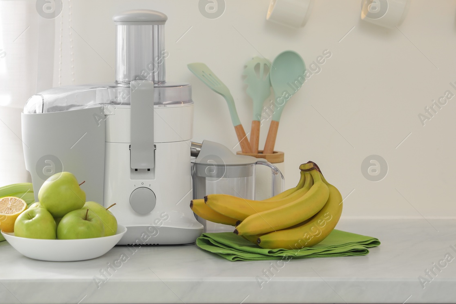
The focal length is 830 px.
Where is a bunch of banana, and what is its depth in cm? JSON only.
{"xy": [280, 213], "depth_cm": 132.9}
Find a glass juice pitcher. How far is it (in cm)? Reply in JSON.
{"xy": [226, 176], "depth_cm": 143.0}
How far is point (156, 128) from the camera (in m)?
1.374
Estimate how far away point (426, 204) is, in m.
1.693
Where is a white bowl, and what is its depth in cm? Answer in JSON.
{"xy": [64, 247], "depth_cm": 128.5}
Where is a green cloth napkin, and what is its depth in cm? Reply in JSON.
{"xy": [257, 253], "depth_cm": 131.4}
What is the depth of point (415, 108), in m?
1.692
